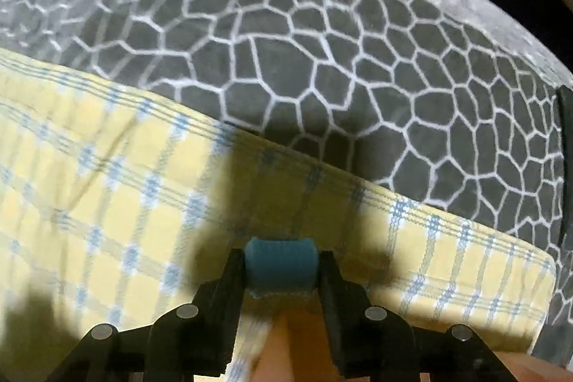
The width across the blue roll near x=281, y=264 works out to 29 mm.
